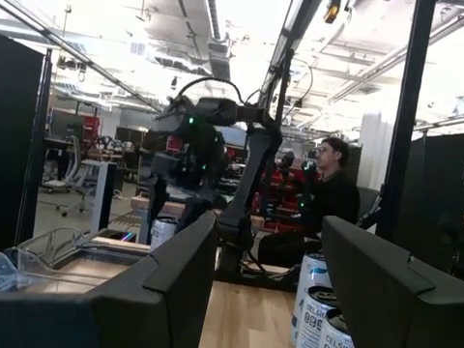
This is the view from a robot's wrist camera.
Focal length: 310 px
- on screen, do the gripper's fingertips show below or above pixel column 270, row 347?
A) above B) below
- A
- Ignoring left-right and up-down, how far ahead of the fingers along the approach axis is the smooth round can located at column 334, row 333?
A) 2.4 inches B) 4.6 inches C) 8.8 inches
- B
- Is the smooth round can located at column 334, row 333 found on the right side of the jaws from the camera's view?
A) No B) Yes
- B
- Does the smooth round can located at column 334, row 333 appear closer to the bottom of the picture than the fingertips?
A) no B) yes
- B
